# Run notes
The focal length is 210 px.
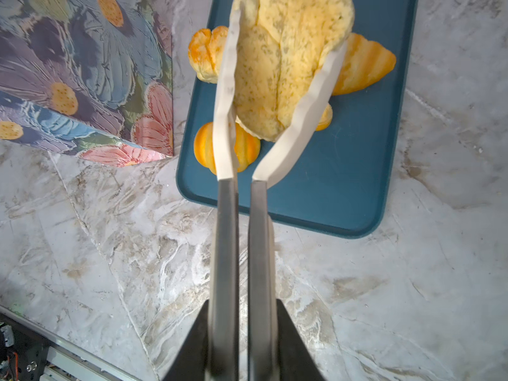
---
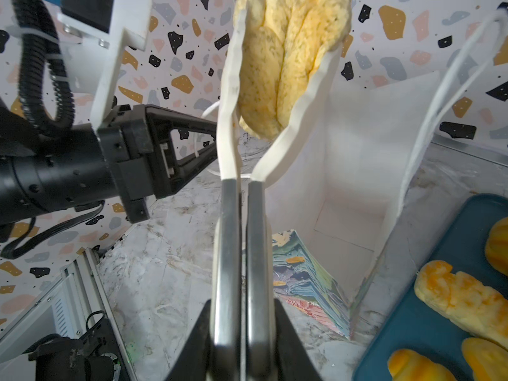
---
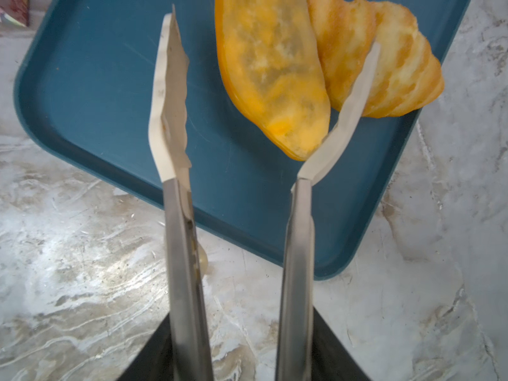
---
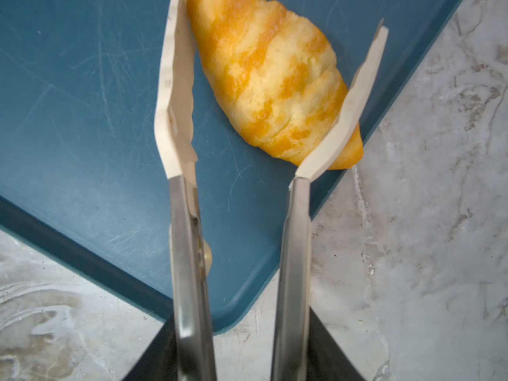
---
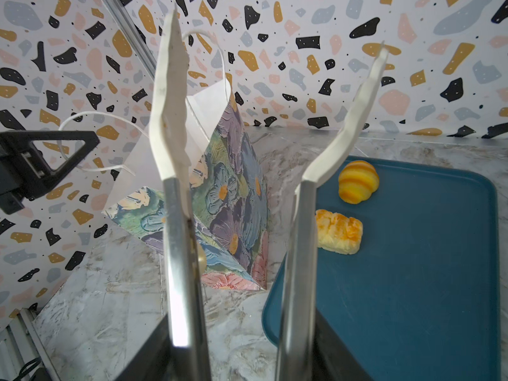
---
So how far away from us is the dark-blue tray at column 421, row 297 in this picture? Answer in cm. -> 31.3
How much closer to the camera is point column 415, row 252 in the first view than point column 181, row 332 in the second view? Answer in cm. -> 16.1
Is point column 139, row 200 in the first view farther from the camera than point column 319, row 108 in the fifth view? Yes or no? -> No.
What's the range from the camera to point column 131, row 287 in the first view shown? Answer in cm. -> 32.2
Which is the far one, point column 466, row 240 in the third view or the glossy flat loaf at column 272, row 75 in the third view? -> point column 466, row 240 in the third view
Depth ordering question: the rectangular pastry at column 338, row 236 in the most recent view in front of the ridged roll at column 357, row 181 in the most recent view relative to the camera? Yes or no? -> Yes.
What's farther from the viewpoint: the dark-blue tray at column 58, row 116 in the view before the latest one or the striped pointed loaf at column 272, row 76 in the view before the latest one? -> dark-blue tray
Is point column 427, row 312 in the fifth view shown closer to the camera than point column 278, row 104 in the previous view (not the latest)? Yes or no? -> No.
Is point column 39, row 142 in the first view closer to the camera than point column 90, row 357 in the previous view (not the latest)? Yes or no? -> No.
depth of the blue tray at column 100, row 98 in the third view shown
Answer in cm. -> 14.2
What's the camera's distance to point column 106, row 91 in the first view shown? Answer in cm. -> 22.4
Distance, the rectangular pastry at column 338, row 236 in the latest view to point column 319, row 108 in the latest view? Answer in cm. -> 35.1
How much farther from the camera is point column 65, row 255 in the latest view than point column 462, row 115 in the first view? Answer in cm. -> 36.0
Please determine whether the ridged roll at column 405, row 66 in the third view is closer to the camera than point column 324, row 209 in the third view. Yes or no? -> Yes.
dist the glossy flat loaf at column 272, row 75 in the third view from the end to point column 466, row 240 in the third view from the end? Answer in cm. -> 26.9
